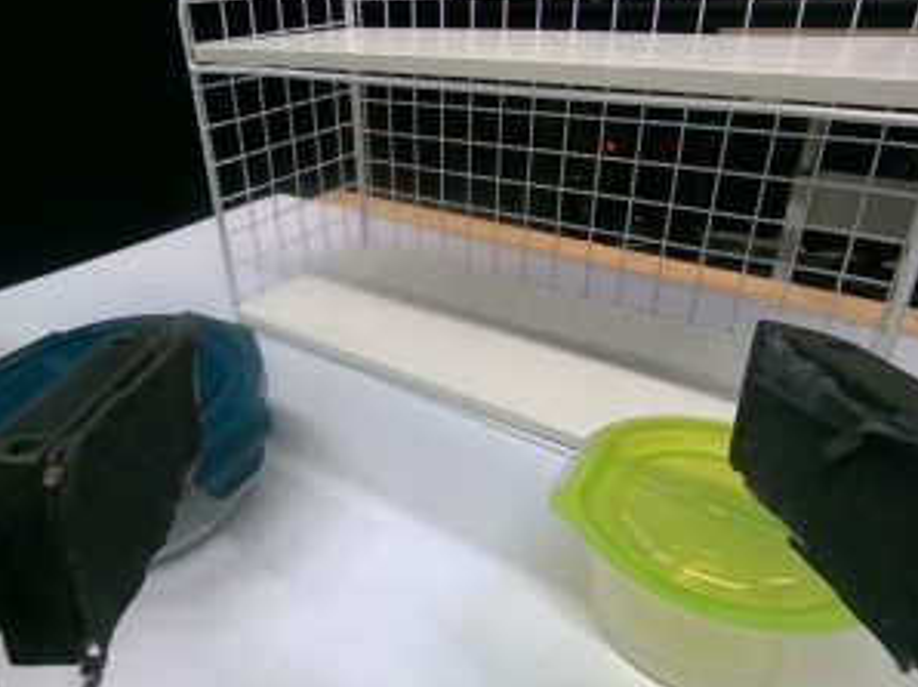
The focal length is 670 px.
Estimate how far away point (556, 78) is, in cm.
29.1
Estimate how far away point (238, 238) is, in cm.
67.0
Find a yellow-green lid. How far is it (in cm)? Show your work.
Pixel: (657, 500)
Edges: (605, 431), (803, 629)
Size in pixels = √((803 - 605)² + (629 - 431)²) = 280 px
True size ≈ 9.9 cm
Depth = focal length · true size / size in pixels = 670 · 9.9 / 280 = 23.7 cm
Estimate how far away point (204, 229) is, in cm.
70.3
